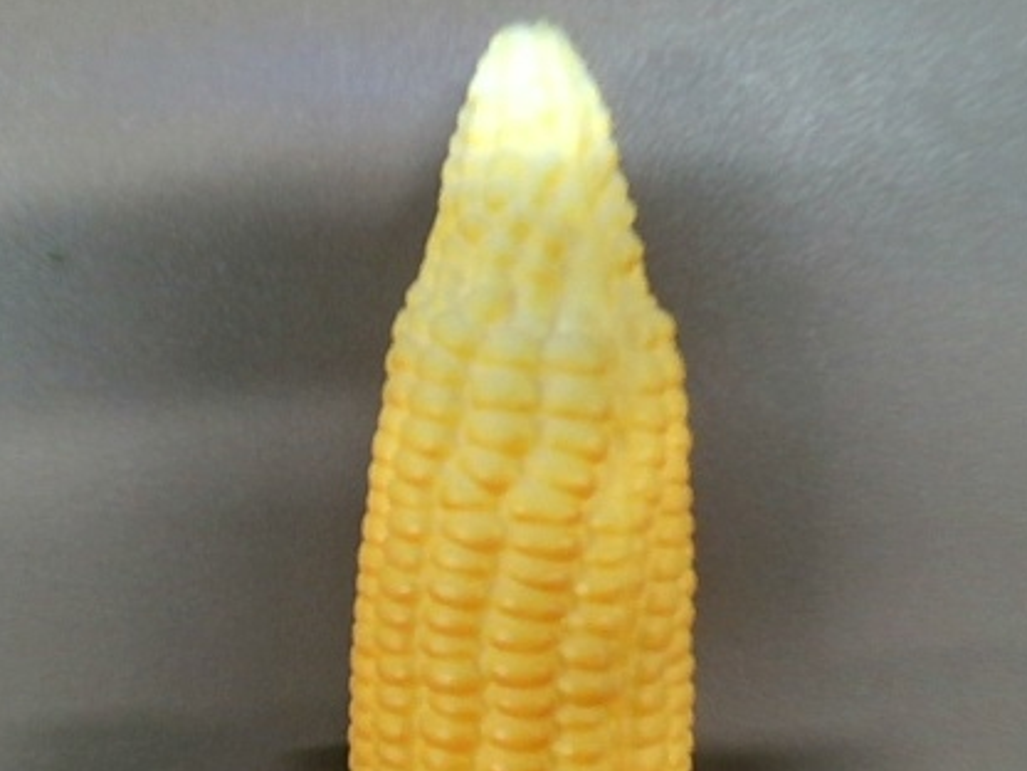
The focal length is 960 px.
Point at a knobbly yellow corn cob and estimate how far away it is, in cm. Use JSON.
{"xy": [524, 567], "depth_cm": 11.5}
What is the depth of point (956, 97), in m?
0.129
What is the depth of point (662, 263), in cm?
13.9
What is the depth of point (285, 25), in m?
0.134
